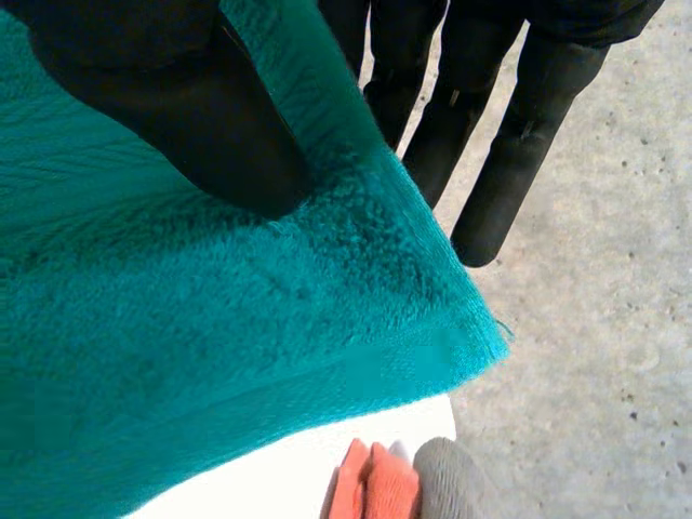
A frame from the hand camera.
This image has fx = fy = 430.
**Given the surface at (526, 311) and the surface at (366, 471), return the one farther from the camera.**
the surface at (526, 311)

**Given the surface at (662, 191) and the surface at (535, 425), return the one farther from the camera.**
the surface at (535, 425)

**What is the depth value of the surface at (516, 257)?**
0.510m

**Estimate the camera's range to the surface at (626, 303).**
0.474m

